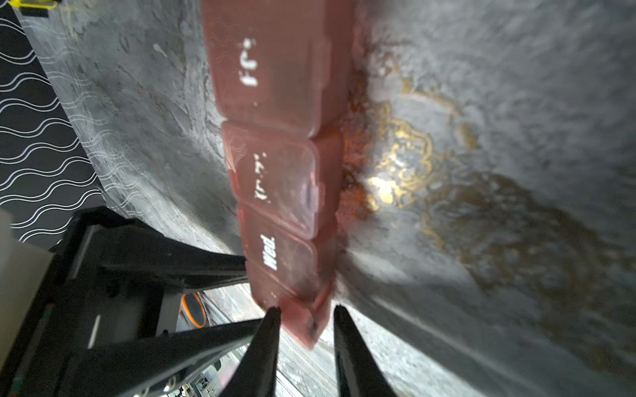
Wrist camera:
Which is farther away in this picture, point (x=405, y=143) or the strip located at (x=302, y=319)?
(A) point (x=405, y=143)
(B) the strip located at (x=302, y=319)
(B) the strip located at (x=302, y=319)
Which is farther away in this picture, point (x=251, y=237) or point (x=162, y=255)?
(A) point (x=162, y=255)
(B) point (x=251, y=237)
(A) point (x=162, y=255)
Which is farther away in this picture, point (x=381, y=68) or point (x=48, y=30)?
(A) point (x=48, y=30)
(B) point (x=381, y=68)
(A) point (x=48, y=30)
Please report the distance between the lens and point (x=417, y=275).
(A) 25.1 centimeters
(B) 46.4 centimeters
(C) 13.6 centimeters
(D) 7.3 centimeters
(D) 7.3 centimeters
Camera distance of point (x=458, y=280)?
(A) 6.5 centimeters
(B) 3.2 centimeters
(A) 6.5 centimeters
